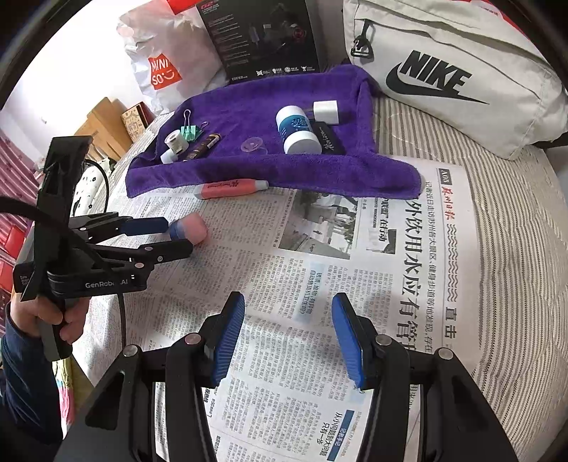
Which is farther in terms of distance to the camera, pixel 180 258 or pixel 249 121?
pixel 249 121

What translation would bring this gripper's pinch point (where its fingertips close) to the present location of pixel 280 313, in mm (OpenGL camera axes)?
(-8, -16, -27)

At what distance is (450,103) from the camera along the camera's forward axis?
176 millimetres

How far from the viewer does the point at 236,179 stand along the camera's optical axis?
218 mm

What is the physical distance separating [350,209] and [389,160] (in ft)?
0.18

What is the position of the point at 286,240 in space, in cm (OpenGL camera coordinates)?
(-0.2, 0.1, -18.7)

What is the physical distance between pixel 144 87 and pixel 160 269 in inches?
18.97

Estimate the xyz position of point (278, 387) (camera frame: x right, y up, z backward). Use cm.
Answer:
(-0.7, -10.3, -13.1)

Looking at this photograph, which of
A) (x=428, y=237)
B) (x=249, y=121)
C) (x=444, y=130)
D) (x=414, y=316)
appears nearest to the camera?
(x=414, y=316)

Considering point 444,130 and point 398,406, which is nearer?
point 398,406

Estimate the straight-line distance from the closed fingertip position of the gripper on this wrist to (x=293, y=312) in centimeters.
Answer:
3.0

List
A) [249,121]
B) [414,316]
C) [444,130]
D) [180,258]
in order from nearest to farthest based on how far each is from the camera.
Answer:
[414,316] → [180,258] → [444,130] → [249,121]

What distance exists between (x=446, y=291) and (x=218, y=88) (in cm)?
44.6

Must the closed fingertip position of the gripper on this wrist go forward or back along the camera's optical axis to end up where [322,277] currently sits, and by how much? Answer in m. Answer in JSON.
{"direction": "forward", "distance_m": 0.035}

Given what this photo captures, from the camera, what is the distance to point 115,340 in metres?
0.17

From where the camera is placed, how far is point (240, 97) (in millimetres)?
315

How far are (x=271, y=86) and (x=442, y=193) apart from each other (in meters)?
0.30

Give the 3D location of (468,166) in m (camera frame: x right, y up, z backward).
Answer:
(0.207, 0.087, -0.177)

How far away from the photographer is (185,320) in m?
0.17

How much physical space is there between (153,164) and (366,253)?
1.092 feet

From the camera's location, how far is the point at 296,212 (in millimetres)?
198

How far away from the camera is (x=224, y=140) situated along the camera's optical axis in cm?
27.4

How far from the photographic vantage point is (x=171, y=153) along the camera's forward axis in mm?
267

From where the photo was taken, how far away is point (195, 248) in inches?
8.08

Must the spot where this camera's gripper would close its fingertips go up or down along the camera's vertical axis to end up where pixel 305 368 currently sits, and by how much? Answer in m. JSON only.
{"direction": "down", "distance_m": 0.051}

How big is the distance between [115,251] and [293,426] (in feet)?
0.61
